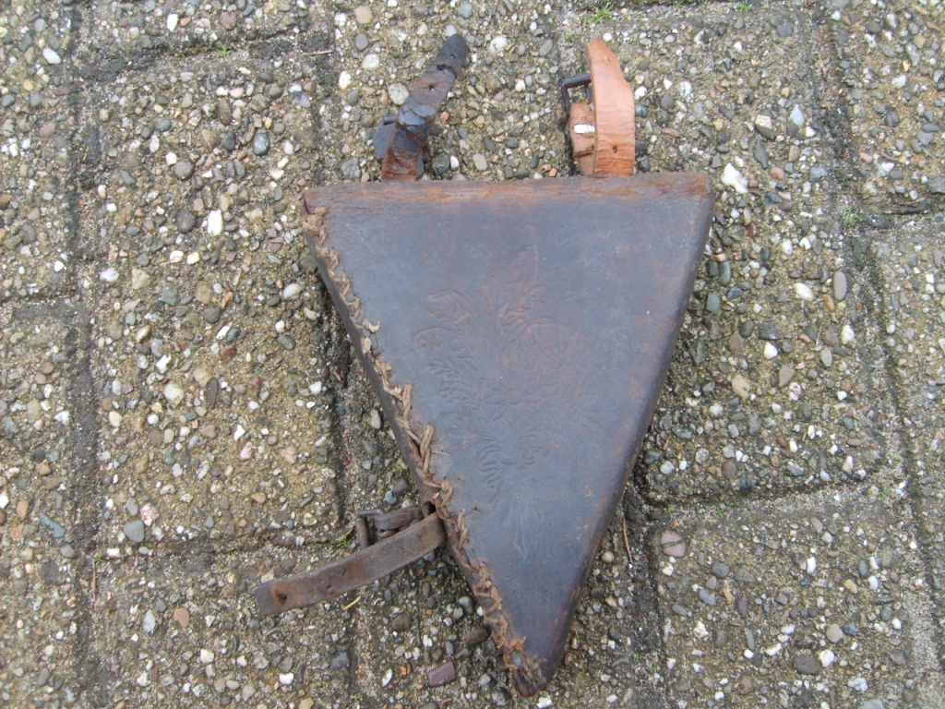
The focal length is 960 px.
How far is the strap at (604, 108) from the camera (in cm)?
40.9
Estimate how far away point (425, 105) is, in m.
0.407
